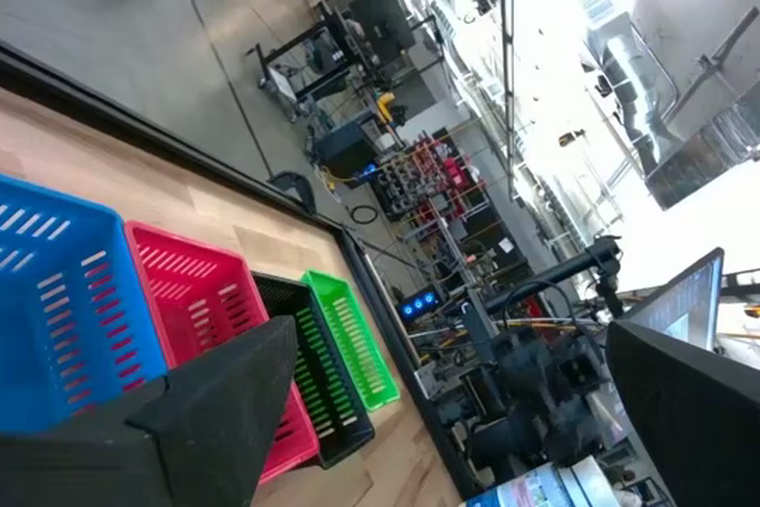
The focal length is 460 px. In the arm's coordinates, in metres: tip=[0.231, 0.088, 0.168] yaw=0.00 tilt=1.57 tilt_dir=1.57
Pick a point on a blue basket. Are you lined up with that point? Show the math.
Blue basket: pixel (59, 349)
Spot straight below the gripper: below the image
Offset right in the image: about -0.041 m
Offset up in the image: about 0.105 m
Image right, in the arm's axes = (cos(yaw), sin(yaw)) = (cos(0.00), sin(0.00)) = (1.000, 0.000)
Image up, in the arm's axes = (-sin(yaw), cos(yaw)) = (0.000, 1.000)
Move = offset right * image right + offset up * image up = -0.041 * (1.000, 0.000) + 0.105 * (0.000, 1.000) = (-0.041, 0.105) m
New position = tip + move = (0.231, 0.088) + (-0.041, 0.105) = (0.190, 0.193) m
Distance to move = sqrt((-0.041)^2 + 0.105^2) = 0.113 m
Lined up (within 0.02 m)? 0.113 >= 0.02, so no
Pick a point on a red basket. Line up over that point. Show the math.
Red basket: pixel (203, 297)
Spot straight below the gripper: below the image
Offset right in the image: about -0.011 m
Offset up in the image: about 0.210 m
Image right, in the arm's axes = (cos(yaw), sin(yaw)) = (cos(0.00), sin(0.00)) = (1.000, 0.000)
Image up, in the arm's axes = (-sin(yaw), cos(yaw)) = (0.000, 1.000)
Move = offset right * image right + offset up * image up = -0.011 * (1.000, 0.000) + 0.210 * (0.000, 1.000) = (-0.011, 0.210) m
New position = tip + move = (0.231, 0.088) + (-0.011, 0.210) = (0.220, 0.298) m
Distance to move = sqrt((-0.011)^2 + 0.210^2) = 0.210 m
Already lined up (within 0.02 m)? 0.210 >= 0.02, so no
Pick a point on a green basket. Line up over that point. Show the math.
Green basket: pixel (366, 365)
Spot straight below the gripper: below the image
Offset right in the image: about 0.170 m
Offset up in the image: about 0.352 m
Image right, in the arm's axes = (cos(yaw), sin(yaw)) = (cos(0.00), sin(0.00)) = (1.000, 0.000)
Image up, in the arm's axes = (-sin(yaw), cos(yaw)) = (0.000, 1.000)
Move = offset right * image right + offset up * image up = 0.170 * (1.000, 0.000) + 0.352 * (0.000, 1.000) = (0.170, 0.352) m
New position = tip + move = (0.231, 0.088) + (0.170, 0.352) = (0.401, 0.440) m
Distance to move = sqrt(0.170^2 + 0.352^2) = 0.391 m
Already lined up (within 0.02 m)? 0.391 >= 0.02, so no
